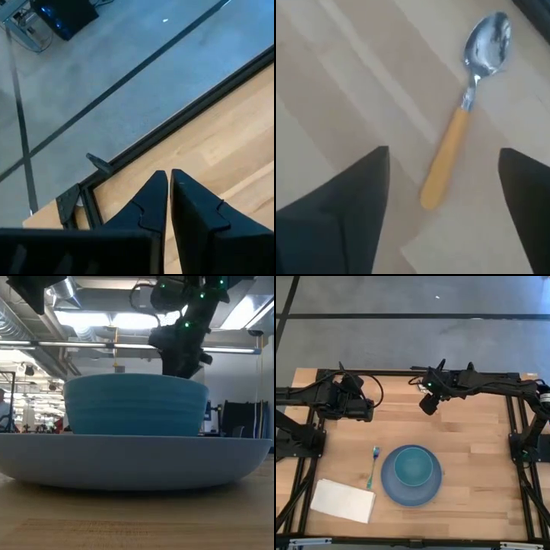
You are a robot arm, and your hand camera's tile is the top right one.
* **the orange-handled spoon near (463,114) z-depth:** 10 inches
* **side offset the orange-handled spoon near (463,114):** Right 1 inch
